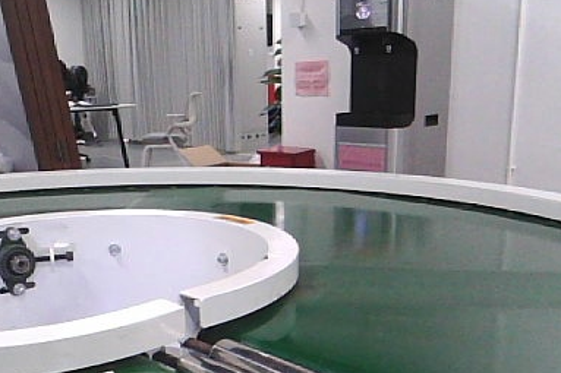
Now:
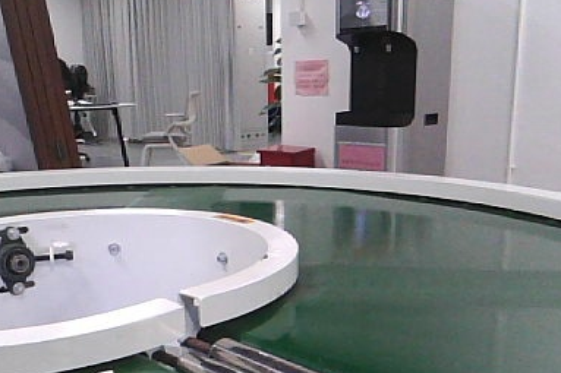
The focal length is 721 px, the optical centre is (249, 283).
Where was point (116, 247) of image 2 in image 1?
[116, 248]
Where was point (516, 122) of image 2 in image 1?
[516, 122]
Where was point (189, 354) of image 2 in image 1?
[190, 355]
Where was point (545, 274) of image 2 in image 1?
[545, 275]
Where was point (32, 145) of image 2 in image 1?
[33, 146]
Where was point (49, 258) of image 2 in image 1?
[49, 258]
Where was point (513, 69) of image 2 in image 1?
[513, 70]
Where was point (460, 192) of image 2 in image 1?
[460, 193]
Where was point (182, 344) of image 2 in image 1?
[182, 345]
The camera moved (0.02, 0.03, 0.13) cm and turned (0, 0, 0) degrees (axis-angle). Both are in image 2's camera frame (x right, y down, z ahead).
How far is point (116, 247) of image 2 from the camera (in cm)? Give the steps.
Same point in image 1: (116, 248)
Lens distortion: small
Without the rotation = (116, 248) rotated by (0, 0, 0) degrees = (116, 248)
Parallax in y = 248 − 247 = 1 px, too small to triangulate
Depth by eye ≈ 115.8 cm
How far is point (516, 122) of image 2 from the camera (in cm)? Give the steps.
Same point in image 1: (516, 122)
Lens distortion: small
Without the rotation = (516, 122) rotated by (0, 0, 0) degrees = (516, 122)
Parallax in x = 516 − 516 = 0 px, too small to triangulate
Depth by eye ≈ 346.5 cm
